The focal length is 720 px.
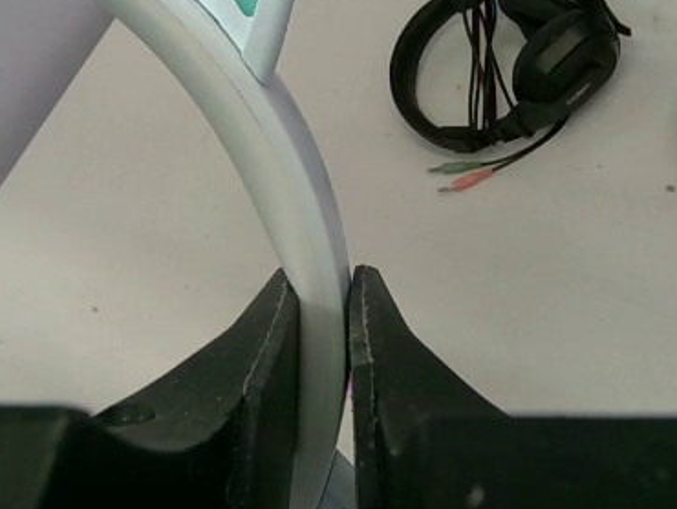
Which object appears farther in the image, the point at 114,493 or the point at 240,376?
the point at 240,376

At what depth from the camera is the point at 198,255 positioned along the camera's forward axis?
0.685 meters

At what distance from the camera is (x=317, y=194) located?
0.120 m

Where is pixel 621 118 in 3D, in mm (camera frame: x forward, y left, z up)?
(559, -226, 109)

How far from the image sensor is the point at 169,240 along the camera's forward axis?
0.709 m

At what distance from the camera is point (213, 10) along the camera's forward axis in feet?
0.365

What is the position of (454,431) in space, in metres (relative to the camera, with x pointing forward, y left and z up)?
(0.035, -0.006, -0.008)

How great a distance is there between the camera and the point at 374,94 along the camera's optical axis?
0.676 m

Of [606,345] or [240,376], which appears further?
[606,345]

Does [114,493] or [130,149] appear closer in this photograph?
[114,493]

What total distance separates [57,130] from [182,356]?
37.7cm

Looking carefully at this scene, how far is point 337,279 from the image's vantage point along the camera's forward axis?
4.90 inches

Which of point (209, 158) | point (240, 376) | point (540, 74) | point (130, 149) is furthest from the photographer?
point (130, 149)

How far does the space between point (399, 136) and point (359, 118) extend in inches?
2.00

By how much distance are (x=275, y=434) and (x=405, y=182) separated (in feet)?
1.759

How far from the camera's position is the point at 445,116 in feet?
2.048

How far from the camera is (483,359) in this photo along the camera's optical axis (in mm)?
528

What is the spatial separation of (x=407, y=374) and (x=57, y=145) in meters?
0.841

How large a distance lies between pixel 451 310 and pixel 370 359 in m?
0.467

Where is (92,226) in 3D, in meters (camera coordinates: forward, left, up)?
(0.764, 0.260, 0.031)

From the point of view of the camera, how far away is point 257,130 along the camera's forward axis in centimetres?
11.4

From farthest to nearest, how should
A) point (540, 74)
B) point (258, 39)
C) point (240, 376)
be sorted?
point (540, 74)
point (258, 39)
point (240, 376)

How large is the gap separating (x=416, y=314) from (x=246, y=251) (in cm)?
18.2
